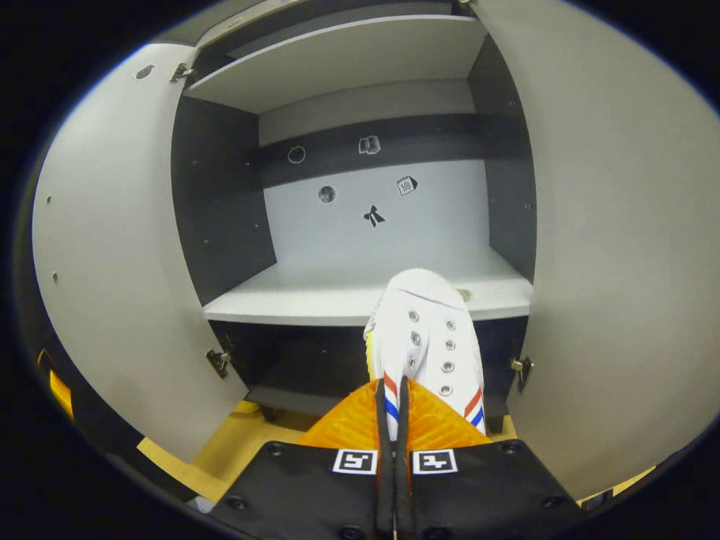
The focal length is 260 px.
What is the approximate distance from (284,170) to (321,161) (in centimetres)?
8.9

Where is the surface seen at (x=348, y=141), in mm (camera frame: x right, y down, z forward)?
(-33, -298, 457)

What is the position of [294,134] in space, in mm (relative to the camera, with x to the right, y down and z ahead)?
(-155, -336, 473)

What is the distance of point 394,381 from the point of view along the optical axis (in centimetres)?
12.3

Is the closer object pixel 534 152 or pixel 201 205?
pixel 534 152

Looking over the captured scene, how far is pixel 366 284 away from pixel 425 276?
0.687 feet

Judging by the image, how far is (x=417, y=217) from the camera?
488 mm

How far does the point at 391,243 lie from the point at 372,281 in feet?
0.507

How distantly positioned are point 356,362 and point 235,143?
560mm

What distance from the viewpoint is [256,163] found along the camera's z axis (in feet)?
1.660

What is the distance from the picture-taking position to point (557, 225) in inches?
6.39

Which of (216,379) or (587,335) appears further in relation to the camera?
(216,379)

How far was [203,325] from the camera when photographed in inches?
13.76

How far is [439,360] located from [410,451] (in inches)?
3.50

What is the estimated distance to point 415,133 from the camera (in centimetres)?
42.2

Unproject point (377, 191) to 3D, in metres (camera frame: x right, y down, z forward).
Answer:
(0.032, -0.178, 0.486)

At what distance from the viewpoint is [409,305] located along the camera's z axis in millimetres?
163

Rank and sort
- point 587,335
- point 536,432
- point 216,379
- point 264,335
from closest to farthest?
point 587,335 → point 536,432 → point 216,379 → point 264,335

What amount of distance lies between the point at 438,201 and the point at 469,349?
392 mm

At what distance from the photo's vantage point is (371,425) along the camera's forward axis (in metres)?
0.088

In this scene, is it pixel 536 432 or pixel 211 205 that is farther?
pixel 211 205

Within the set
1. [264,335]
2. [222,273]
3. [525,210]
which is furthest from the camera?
[264,335]

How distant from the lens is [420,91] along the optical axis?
38.1 cm
